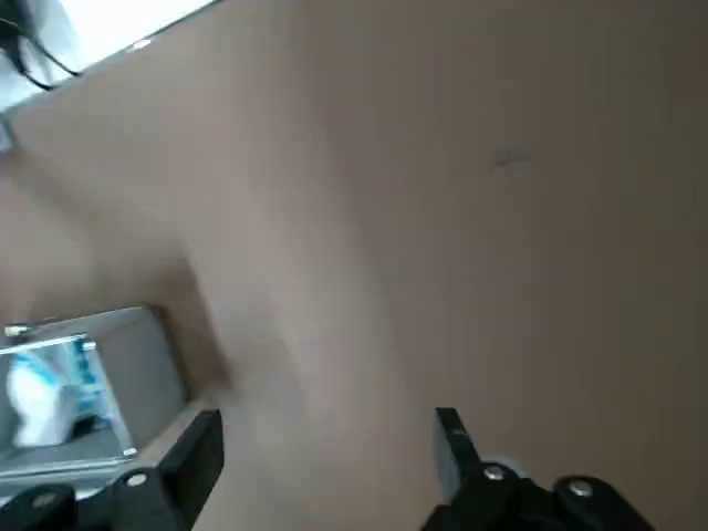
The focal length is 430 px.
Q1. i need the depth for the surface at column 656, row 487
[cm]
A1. 48.7 cm

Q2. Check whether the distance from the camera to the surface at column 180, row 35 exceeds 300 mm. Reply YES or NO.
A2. YES

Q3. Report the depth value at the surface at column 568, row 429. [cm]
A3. 49.4 cm

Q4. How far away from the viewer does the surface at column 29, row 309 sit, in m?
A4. 0.623 m

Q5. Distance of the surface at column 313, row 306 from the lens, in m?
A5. 0.525 m

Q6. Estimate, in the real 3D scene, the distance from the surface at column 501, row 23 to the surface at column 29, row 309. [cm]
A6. 72.0 cm

